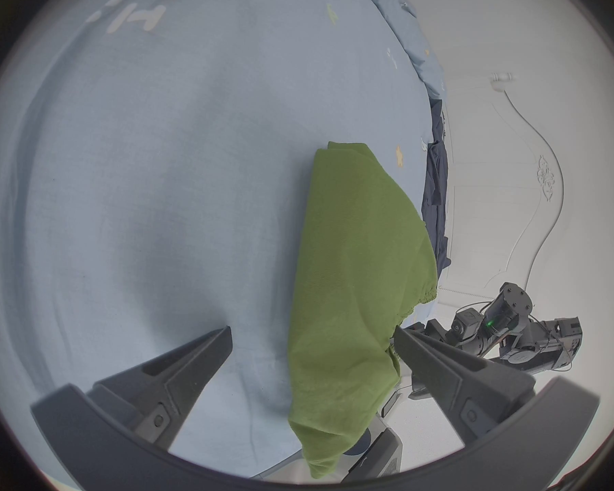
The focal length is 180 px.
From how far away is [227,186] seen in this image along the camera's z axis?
8.4 cm

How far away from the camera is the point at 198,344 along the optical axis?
0.07 meters

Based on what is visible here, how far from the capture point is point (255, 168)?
0.305 ft

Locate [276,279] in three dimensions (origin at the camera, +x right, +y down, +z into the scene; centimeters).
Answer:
(-2.0, 2.2, 11.1)

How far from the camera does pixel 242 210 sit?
0.09 m

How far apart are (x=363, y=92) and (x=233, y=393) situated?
308mm

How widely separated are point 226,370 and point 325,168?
13.8 cm

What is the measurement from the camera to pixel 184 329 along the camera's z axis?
0.07m

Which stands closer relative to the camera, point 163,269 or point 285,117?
point 163,269

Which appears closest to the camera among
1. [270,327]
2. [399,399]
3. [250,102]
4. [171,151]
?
[171,151]

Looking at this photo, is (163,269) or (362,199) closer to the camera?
(163,269)

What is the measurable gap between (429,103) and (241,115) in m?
0.78

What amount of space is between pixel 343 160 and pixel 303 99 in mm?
62

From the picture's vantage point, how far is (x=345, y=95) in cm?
13.9

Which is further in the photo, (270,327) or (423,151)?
(423,151)

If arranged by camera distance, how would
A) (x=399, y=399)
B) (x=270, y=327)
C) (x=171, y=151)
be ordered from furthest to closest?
(x=399, y=399), (x=270, y=327), (x=171, y=151)

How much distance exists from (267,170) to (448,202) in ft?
3.31

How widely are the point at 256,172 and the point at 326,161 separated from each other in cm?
4.2

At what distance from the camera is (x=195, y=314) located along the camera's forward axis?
0.08 metres

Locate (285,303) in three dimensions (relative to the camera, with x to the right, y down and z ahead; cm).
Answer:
(-1.5, 3.9, 11.8)

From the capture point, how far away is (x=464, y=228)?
0.68 m

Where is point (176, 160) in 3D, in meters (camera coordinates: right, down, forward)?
(-0.060, -0.038, 0.065)

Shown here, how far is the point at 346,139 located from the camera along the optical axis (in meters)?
0.14
